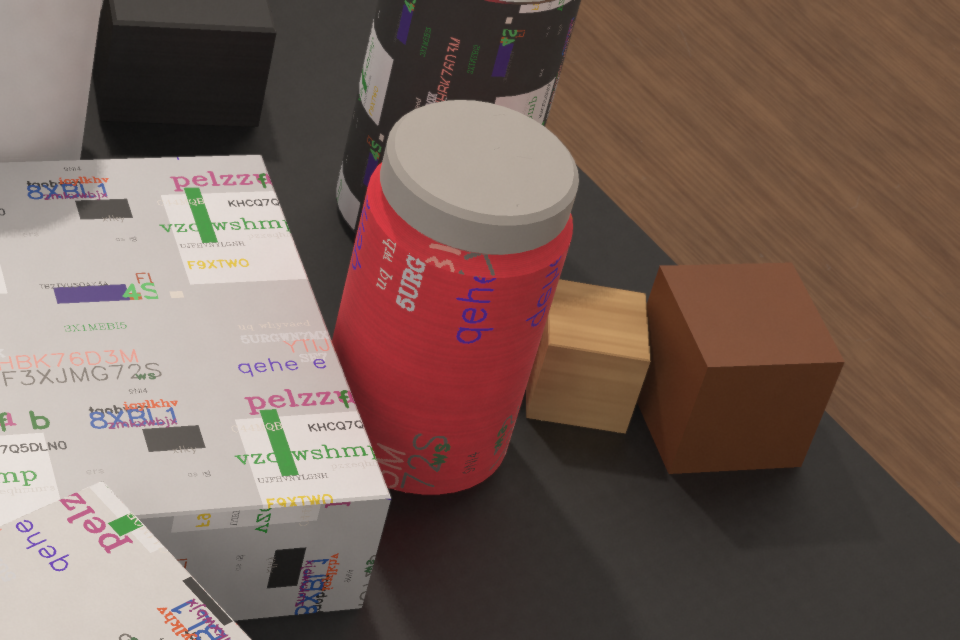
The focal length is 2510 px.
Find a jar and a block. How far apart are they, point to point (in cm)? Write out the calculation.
Jar: pixel (453, 288), depth ≈ 73.5 cm
Block: pixel (735, 367), depth ≈ 80.3 cm
Gap across the image ≈ 9.3 cm
Depth gap = 80.3 − 73.5 = 6.8 cm
Distance = √(gap across the image² + depth gap²) = √(9.3² + 6.8²) = 11.5 cm
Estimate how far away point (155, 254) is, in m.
0.783
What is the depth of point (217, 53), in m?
0.895
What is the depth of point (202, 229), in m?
0.796
